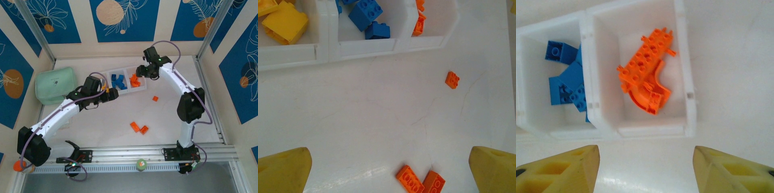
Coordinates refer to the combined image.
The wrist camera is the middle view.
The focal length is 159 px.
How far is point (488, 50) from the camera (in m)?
0.494
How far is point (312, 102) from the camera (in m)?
0.226
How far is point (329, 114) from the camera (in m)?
0.237
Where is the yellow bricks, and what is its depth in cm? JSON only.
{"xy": [284, 20], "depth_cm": 18.2}
